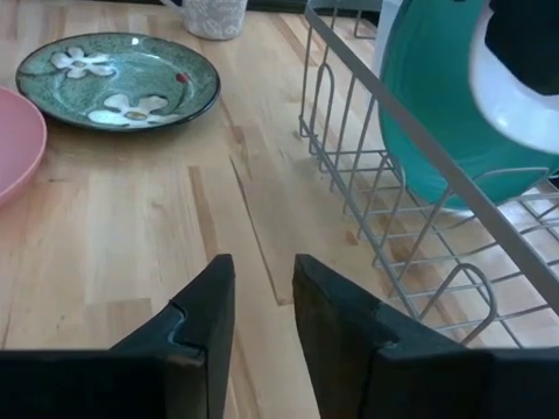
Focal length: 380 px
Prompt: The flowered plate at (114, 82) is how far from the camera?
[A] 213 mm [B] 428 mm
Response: [B] 428 mm

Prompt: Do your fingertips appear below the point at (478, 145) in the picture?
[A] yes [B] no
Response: [A] yes

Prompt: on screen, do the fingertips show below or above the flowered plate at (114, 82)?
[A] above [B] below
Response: [B] below

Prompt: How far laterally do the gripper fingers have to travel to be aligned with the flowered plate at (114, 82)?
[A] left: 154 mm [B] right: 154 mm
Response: [A] left: 154 mm

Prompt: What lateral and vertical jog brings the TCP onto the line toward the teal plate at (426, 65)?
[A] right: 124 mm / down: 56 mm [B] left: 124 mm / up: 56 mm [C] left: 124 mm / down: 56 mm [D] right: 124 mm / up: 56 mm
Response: [D] right: 124 mm / up: 56 mm

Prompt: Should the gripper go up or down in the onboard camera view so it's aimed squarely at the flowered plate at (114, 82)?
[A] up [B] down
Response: [A] up

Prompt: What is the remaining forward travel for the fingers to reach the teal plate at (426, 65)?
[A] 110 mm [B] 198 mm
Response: [B] 198 mm

